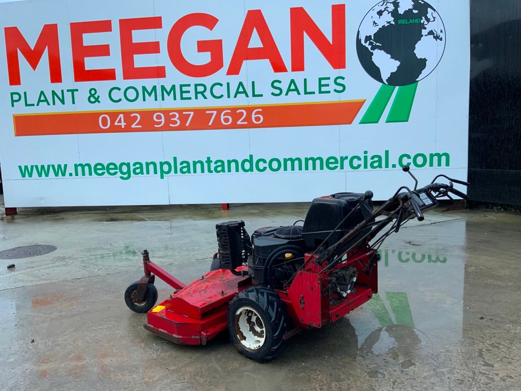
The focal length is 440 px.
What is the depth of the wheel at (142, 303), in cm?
312.2
